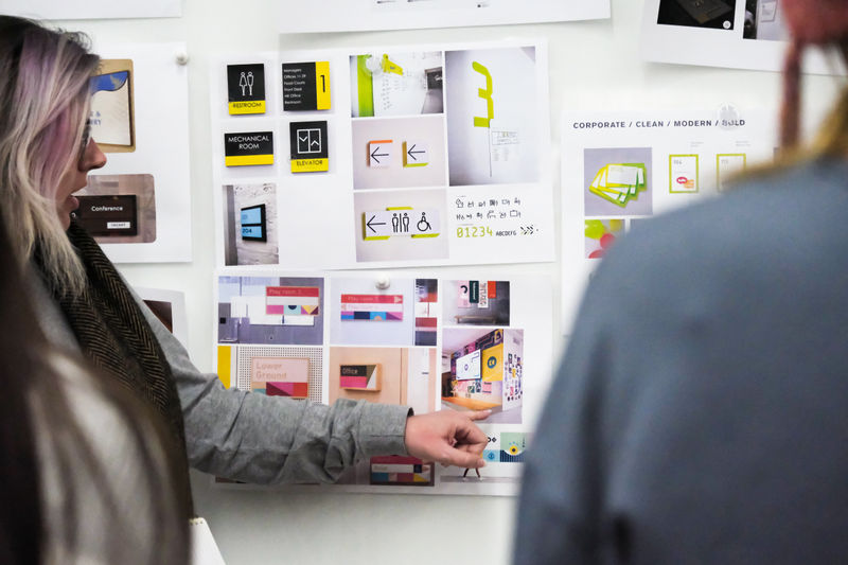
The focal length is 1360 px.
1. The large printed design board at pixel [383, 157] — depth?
roughly 1921mm
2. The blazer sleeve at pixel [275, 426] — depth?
roughly 1845mm
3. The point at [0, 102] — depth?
roughly 1699mm
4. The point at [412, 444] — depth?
roughly 1838mm
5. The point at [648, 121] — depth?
roughly 1894mm
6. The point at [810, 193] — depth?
roughly 1078mm
